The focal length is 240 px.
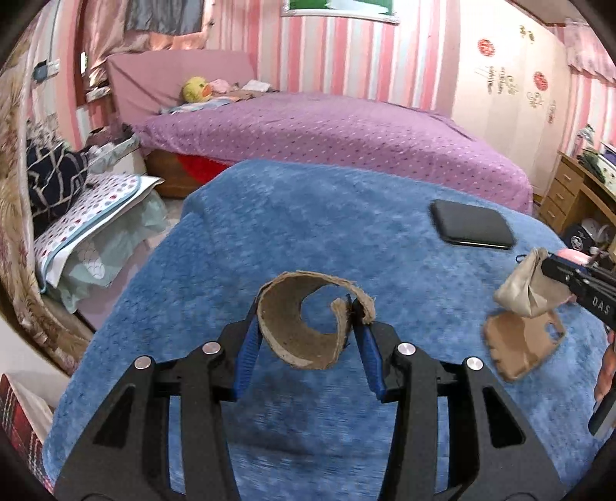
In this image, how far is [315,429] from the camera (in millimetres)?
124

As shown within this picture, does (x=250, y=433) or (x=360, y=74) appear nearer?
(x=250, y=433)

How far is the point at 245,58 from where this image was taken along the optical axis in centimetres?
208.8

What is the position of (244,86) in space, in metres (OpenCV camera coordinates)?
(-0.687, -1.723, 2.107)

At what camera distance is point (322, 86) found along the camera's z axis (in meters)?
2.319

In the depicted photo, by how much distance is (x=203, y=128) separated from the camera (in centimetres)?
92.9

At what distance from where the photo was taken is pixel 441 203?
313 millimetres

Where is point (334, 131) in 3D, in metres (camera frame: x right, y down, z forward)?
(0.102, -0.442, 0.847)

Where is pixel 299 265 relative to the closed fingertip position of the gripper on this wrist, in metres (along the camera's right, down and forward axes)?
(-0.008, -0.015, 0.106)

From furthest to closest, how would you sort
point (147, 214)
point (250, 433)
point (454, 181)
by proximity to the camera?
point (454, 181) > point (147, 214) > point (250, 433)

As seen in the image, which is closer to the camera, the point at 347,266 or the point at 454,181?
the point at 347,266

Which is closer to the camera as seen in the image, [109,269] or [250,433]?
[250,433]

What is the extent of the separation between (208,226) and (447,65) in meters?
2.782

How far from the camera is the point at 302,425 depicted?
0.126m

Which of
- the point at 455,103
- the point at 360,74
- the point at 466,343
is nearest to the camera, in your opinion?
the point at 466,343

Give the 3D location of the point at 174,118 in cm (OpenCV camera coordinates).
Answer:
(-72.4, -69.0, 101.1)

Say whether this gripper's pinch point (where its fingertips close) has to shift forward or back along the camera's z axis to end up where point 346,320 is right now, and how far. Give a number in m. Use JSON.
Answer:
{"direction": "back", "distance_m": 0.021}

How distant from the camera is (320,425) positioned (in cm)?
12.6

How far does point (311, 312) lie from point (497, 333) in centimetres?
19.5

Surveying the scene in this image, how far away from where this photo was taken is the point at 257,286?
212 millimetres

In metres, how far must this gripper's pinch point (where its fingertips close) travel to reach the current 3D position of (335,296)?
0.085

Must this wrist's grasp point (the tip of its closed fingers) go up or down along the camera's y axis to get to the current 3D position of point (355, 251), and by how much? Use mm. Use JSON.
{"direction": "up", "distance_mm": 28}

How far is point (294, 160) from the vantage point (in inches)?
36.48

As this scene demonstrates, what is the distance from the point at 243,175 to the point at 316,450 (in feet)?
1.218

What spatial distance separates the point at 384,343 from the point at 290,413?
0.335 feet

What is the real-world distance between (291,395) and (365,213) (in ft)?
0.771

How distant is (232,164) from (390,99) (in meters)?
2.216
